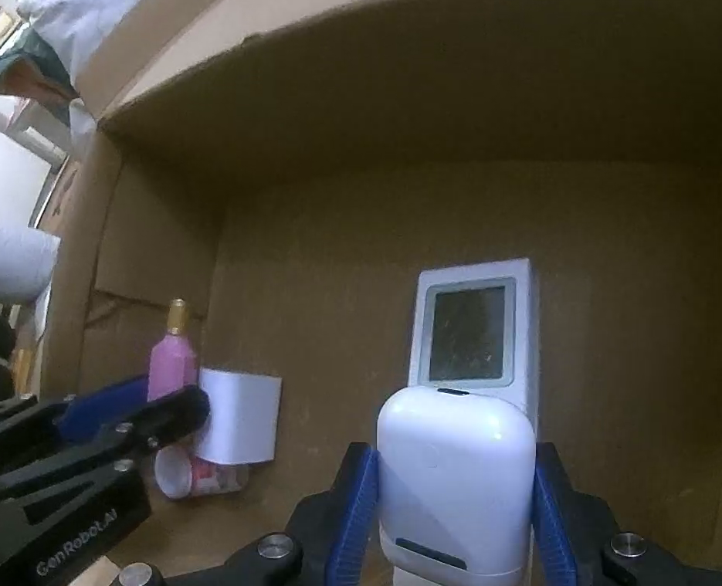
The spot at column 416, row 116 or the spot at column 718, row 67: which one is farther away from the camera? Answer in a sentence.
Of the spot at column 416, row 116 and the spot at column 718, row 67, the more remote from the camera is the spot at column 416, row 116.
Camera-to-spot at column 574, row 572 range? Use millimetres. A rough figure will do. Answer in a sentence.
Along the camera's viewing axis, the spot at column 574, row 572 is 60 mm out.
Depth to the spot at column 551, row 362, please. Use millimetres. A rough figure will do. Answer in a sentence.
The distance between the lens and the spot at column 551, row 362 is 166 mm.
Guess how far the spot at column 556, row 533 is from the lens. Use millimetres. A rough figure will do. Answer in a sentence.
The distance from the camera to the spot at column 556, row 533 comes out to 72 mm.
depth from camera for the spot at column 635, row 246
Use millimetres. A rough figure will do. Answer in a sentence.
The distance from the camera to the spot at column 635, row 246 comes out to 156 mm.
